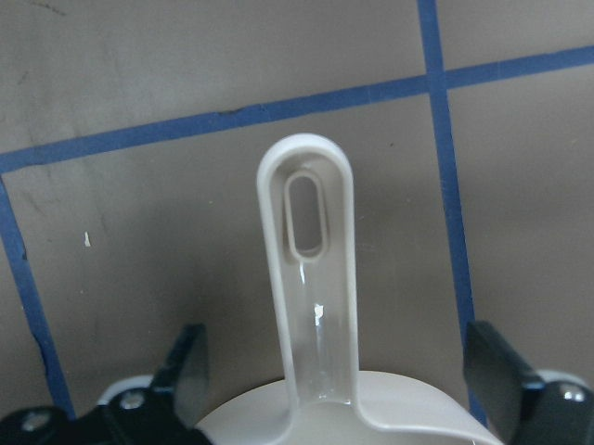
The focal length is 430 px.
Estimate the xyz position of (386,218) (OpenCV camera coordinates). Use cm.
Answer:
(4.6, -0.2, 24.2)

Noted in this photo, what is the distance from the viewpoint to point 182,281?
0.24 m

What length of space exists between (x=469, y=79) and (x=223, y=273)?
17.1 cm

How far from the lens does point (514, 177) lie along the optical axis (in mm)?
243

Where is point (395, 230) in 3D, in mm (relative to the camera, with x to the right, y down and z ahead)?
(51, 5, 244)

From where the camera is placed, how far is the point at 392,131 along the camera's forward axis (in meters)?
0.23

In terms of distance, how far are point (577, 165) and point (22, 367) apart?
33.3 centimetres

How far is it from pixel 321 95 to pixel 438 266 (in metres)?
0.12

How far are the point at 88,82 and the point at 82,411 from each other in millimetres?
184

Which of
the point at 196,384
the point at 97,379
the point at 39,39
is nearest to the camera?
the point at 196,384

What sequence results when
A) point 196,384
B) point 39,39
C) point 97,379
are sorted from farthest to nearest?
point 97,379 > point 39,39 > point 196,384

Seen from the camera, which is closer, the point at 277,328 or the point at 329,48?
the point at 329,48

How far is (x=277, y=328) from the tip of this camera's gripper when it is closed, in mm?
96

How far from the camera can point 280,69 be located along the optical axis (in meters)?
0.23

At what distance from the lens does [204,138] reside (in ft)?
0.75

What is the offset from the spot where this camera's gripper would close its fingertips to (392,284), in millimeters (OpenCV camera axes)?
(39, -3, 89)

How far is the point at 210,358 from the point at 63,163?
133 millimetres

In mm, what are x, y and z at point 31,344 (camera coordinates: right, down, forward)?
(-153, 69, 241)

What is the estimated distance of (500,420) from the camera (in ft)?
0.39

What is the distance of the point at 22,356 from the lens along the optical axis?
0.24 metres

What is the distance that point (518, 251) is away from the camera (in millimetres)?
250

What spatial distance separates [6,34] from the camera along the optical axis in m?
0.21

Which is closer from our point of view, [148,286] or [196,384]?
[196,384]

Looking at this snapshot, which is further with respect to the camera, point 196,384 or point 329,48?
point 329,48

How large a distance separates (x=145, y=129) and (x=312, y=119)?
8.8 cm

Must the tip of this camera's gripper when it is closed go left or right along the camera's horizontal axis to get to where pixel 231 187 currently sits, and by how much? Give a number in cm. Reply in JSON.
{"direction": "left", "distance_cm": 5.1}

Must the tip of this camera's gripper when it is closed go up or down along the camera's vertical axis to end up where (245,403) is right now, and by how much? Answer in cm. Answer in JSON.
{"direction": "down", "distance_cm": 6.2}
